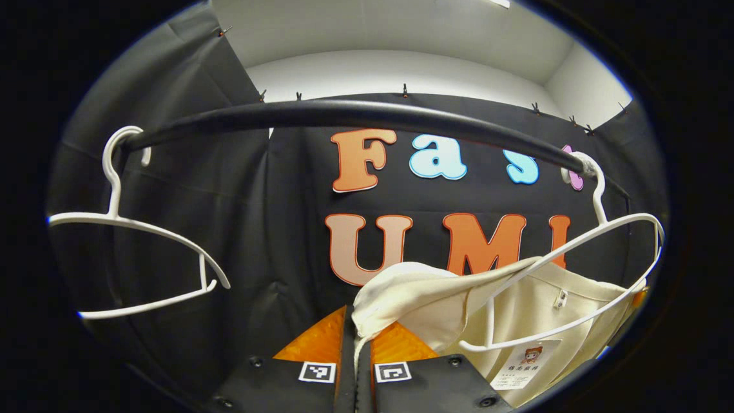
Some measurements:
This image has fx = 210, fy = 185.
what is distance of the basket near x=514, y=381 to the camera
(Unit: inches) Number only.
Not in the image

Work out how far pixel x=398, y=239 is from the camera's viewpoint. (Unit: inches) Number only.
27.1

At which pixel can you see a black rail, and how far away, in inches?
x=344, y=114, 3.8 in

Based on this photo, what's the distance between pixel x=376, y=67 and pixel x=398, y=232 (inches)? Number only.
48.7

